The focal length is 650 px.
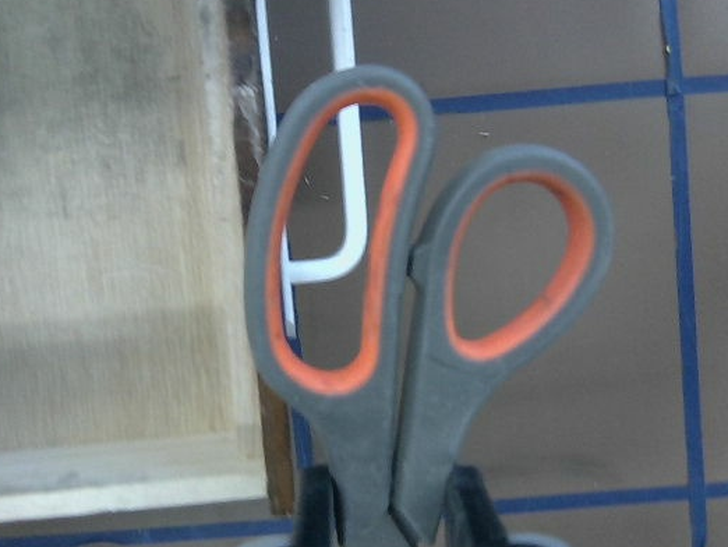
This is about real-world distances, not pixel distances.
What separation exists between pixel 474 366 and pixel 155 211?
0.173 metres

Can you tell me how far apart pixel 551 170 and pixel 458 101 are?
249 millimetres

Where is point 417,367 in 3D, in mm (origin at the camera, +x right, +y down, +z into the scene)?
(12, 21, 144)

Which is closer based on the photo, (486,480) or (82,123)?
(82,123)

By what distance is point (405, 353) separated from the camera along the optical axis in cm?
15.4

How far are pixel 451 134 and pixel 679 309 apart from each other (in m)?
0.173

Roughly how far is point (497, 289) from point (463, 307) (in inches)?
0.89

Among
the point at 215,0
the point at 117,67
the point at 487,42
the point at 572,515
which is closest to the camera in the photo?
the point at 215,0

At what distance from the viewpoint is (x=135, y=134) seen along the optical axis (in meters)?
0.264

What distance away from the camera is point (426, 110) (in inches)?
5.62

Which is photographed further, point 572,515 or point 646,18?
point 572,515

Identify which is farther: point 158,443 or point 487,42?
point 487,42

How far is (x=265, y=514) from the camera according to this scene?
402 millimetres

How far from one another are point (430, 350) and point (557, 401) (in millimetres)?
282

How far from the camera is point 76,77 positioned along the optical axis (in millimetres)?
259

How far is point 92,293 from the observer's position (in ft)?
0.877

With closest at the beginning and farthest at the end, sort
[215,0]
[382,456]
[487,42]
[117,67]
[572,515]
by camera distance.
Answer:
[382,456], [215,0], [117,67], [487,42], [572,515]

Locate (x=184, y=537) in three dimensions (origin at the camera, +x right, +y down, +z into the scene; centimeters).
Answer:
(-11.3, 16.6, 40.3)

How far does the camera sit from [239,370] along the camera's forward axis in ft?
0.879

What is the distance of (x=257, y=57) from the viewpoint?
0.219 m

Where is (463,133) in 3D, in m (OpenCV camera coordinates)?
(0.059, -0.083, 0.384)

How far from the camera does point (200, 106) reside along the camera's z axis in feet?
0.875

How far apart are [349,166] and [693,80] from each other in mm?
255
